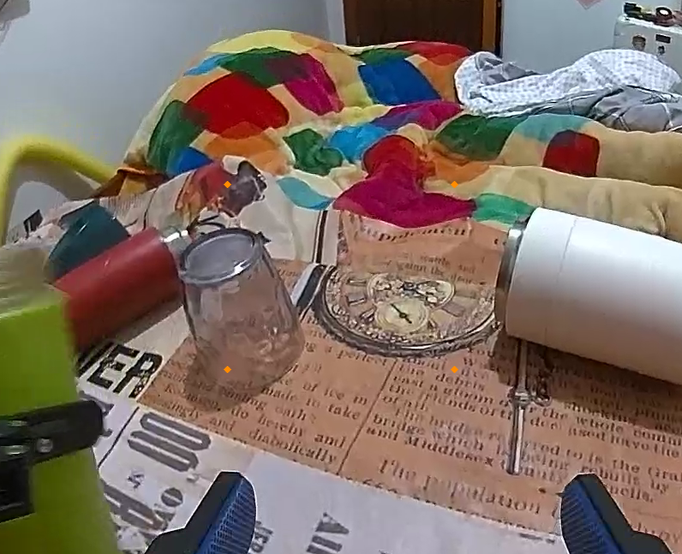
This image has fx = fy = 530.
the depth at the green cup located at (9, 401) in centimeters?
15.3 cm
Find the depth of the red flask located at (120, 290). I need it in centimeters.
38.6 cm
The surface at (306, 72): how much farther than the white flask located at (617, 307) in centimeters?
68.2 cm
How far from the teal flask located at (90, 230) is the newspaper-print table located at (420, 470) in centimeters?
33.3 cm
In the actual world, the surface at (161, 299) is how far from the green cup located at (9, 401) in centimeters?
25.9 cm
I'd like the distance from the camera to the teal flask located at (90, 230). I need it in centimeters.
41.9 cm
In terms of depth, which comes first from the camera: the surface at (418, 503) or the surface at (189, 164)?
The surface at (418, 503)
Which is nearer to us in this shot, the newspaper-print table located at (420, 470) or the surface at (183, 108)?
The newspaper-print table located at (420, 470)
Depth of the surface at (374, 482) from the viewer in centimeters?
26.7 cm
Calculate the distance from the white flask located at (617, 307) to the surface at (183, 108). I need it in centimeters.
77.9 cm
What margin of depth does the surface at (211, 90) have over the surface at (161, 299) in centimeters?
44.0 cm
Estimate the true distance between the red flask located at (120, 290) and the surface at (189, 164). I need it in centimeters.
41.7 cm
